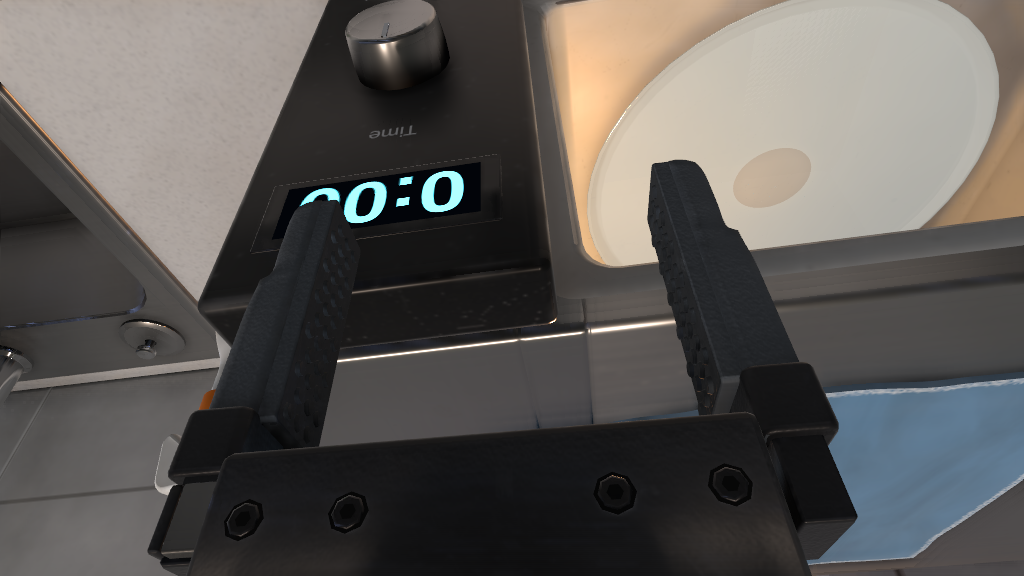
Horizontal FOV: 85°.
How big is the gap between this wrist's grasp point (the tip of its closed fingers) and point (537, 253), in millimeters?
38

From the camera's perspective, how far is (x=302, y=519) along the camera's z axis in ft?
0.219

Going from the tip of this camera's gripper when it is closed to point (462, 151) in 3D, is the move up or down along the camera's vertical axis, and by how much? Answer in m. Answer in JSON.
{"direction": "up", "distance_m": 0.031}

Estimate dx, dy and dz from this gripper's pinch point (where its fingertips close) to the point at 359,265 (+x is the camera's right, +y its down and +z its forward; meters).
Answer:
(-0.043, 0.011, 0.043)

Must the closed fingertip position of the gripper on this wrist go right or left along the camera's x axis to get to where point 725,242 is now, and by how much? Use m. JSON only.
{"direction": "right", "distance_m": 0.042}

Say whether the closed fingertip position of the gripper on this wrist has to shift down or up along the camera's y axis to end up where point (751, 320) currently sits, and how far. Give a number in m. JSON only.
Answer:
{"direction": "down", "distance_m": 0.023}

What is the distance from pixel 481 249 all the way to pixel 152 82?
385 millimetres

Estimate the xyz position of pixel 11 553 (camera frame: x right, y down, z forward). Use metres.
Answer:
(-0.515, 0.273, 0.577)

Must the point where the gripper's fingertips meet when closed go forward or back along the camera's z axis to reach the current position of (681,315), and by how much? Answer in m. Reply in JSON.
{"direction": "back", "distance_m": 0.026}

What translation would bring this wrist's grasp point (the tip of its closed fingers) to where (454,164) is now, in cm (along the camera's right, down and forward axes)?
(-1.7, -2.5, 6.8)

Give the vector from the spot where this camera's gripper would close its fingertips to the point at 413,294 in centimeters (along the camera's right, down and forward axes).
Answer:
(-2.6, 2.0, 4.0)

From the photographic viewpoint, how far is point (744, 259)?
9.8cm

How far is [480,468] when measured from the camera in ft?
0.224

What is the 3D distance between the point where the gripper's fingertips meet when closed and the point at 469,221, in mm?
49

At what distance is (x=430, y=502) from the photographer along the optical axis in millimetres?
66

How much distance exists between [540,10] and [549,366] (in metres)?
0.245

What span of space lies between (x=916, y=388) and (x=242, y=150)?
1.565 ft

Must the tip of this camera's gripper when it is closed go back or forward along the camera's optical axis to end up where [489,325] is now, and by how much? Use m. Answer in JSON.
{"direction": "forward", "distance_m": 0.052}

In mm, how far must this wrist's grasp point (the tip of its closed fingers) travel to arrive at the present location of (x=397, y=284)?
51

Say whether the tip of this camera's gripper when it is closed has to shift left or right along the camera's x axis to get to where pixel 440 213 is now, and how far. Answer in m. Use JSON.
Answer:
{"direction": "left", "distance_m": 0.020}
